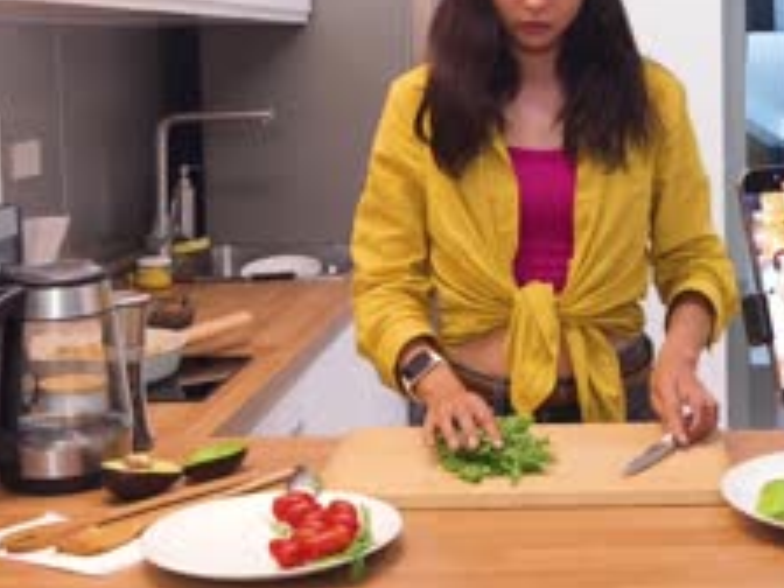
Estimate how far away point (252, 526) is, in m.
1.224
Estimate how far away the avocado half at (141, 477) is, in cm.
139.9
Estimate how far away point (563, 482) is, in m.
1.380
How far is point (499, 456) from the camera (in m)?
1.389
